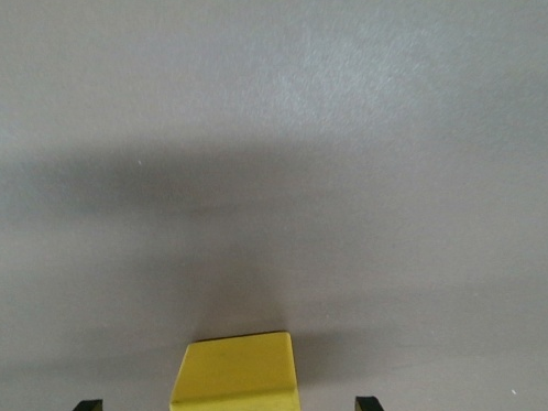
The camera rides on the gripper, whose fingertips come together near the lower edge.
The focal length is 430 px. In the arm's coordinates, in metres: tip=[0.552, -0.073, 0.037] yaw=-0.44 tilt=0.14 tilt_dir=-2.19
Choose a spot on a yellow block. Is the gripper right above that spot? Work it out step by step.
Yellow block: pixel (234, 406)
Where the gripper would land: (229, 405)
Error right in the image ≈ 0.002 m
Error up in the image ≈ 0.001 m
Image right, in the arm's axes = (cos(yaw), sin(yaw)) = (cos(-0.44), sin(-0.44)) = (0.905, -0.426)
Image up, in the arm's axes = (-sin(yaw), cos(yaw)) = (0.426, 0.905)
Move = error right × image right + error up × image up = 0.002 × (0.905, -0.426) + 0.001 × (0.426, 0.905) = (0.002, 0.000) m
Target = tip + move = (0.552, -0.073) + (0.002, 0.000) = (0.554, -0.073) m
Distance to move = √(0.002² + 0.000²) = 0.002 m
Lined up (within 0.02 m)? 0.002 < 0.02, so yes
